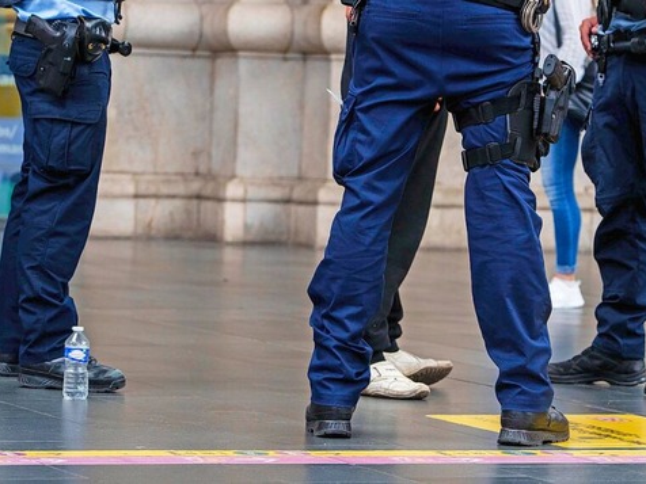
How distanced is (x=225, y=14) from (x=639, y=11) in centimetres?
731

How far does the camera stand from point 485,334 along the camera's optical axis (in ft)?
19.5

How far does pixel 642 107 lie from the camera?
7380mm

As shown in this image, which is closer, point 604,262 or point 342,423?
point 342,423

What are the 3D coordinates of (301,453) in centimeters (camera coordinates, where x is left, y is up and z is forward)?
(6, -56, 555)

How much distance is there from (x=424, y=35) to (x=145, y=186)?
28.7ft

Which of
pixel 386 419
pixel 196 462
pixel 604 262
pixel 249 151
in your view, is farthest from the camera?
pixel 249 151

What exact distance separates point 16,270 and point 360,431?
5.16ft

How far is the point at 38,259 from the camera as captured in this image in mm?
6943

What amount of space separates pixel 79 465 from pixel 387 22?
1.58 metres

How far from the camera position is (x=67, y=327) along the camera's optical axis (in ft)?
23.0

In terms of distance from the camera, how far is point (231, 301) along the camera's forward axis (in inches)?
397

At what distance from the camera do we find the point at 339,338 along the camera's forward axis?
591cm

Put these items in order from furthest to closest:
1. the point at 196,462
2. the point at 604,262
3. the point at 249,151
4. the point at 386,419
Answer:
1. the point at 249,151
2. the point at 604,262
3. the point at 386,419
4. the point at 196,462

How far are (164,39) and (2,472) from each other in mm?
9625

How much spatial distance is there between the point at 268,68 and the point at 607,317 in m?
7.07

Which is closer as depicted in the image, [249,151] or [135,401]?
[135,401]

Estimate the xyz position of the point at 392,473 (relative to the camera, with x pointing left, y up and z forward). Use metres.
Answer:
(-0.18, -0.58, 5.26)

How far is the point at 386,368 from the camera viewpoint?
7.01 metres

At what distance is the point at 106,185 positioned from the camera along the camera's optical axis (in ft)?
47.2

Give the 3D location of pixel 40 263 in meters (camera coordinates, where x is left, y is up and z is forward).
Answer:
(0.94, -0.07, 6.94)

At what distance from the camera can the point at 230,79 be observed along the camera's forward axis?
1459 centimetres

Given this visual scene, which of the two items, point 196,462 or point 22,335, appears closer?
point 196,462
